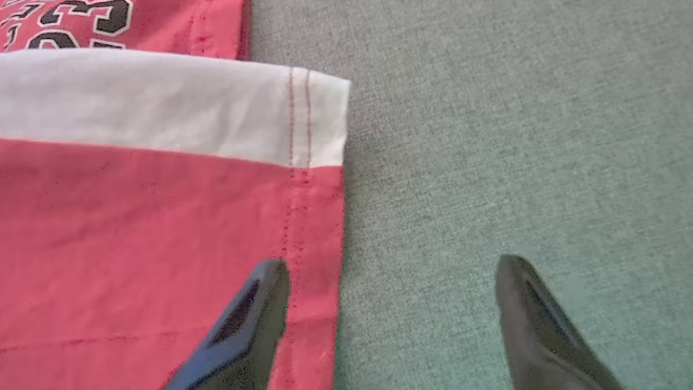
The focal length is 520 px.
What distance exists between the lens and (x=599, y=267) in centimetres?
15.1

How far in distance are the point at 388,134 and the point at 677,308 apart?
0.106m

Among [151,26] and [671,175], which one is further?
[151,26]

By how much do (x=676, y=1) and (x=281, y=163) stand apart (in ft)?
0.487

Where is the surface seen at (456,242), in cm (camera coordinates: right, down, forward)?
(3.5, 1.5, 16.4)

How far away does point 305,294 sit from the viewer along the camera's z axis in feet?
0.527

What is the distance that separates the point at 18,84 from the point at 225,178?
71 mm

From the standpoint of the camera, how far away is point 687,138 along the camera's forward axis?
0.158m

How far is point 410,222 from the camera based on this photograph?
170 mm

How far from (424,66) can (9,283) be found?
0.508 feet

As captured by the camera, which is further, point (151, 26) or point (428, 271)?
point (151, 26)

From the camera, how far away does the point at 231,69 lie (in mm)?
166

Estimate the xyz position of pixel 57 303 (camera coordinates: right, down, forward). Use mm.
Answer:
(-89, 34, 164)

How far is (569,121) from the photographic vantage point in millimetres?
169

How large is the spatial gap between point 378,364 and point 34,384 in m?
0.104

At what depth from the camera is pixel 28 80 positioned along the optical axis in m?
0.170

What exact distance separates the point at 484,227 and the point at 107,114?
12.2cm

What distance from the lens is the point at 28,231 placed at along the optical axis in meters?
0.171

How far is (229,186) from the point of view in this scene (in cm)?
16.4

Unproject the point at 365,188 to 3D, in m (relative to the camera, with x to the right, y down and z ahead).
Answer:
(0.007, -0.002, 0.178)
